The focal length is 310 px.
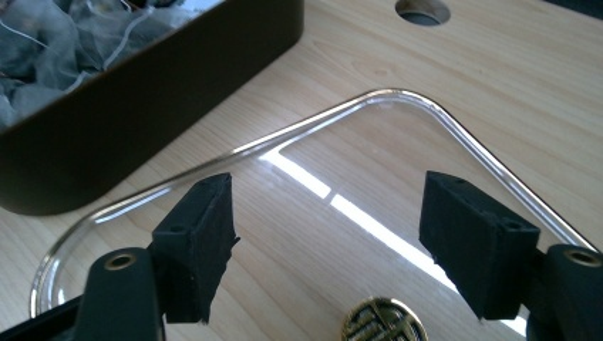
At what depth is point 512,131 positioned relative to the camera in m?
0.207

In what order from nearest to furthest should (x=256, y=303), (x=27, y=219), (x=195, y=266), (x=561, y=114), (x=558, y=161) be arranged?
1. (x=195, y=266)
2. (x=256, y=303)
3. (x=27, y=219)
4. (x=558, y=161)
5. (x=561, y=114)

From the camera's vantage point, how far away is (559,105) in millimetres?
221

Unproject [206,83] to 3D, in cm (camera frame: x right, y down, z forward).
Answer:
(-5.9, -5.6, 19.4)

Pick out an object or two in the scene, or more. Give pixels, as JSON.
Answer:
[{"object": "gold knob", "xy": [384, 321]}]

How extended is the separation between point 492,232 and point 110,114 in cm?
16.6

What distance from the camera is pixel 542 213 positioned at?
17.5cm

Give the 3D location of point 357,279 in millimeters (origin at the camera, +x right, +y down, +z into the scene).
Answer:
(29, 54, 155)

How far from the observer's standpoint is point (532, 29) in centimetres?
26.8

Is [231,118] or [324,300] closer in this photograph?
[324,300]

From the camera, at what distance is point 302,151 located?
0.641ft

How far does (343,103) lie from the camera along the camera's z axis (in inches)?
8.58

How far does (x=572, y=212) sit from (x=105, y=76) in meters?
0.258

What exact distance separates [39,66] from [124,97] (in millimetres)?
51

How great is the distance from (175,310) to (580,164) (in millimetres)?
244

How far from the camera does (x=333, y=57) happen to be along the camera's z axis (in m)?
0.244

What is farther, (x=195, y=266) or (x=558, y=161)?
(x=558, y=161)

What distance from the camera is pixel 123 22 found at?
0.571 ft
